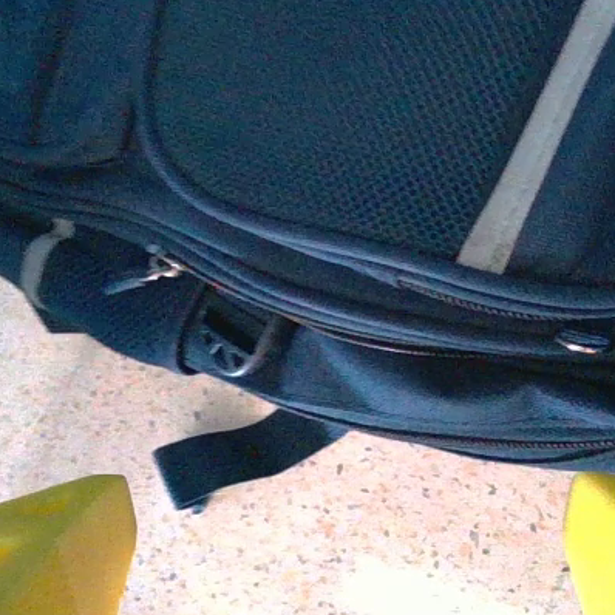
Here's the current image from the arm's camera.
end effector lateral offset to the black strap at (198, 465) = left: 5.7 cm
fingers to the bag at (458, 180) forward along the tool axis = 5.2 cm
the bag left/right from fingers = right: 2.3 cm
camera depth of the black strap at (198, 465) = 23.6 cm
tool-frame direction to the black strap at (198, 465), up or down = down
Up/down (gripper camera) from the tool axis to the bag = up
